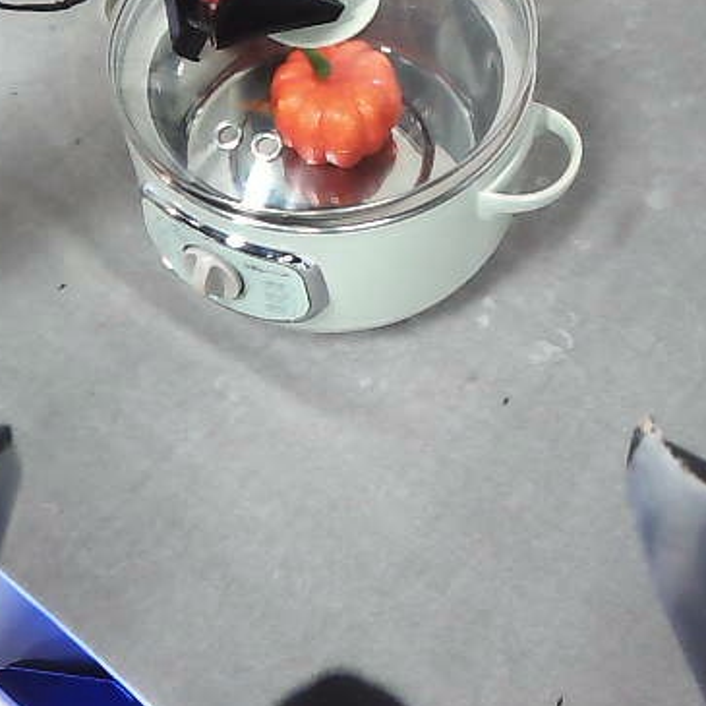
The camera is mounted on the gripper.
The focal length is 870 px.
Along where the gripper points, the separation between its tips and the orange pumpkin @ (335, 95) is 40.1 cm.
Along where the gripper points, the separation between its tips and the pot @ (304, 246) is 31.0 cm.
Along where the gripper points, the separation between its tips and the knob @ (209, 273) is 32.7 cm.
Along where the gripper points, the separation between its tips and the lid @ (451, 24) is 43.5 cm.
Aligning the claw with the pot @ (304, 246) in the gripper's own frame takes 1.1 cm left and 7.3 cm down.
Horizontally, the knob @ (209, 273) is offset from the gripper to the left.
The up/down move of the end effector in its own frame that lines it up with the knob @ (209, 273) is 9.5 cm down.
